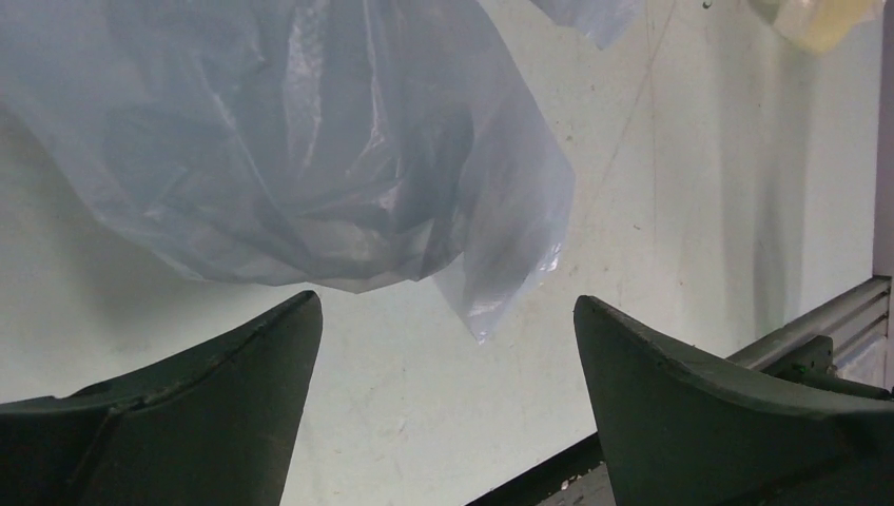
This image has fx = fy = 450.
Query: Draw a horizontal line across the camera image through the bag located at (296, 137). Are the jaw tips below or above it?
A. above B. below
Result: B
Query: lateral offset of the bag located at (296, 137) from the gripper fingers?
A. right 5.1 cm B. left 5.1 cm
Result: B
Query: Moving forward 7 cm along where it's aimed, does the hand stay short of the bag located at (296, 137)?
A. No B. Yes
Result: A
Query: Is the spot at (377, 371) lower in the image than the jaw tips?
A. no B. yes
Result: B
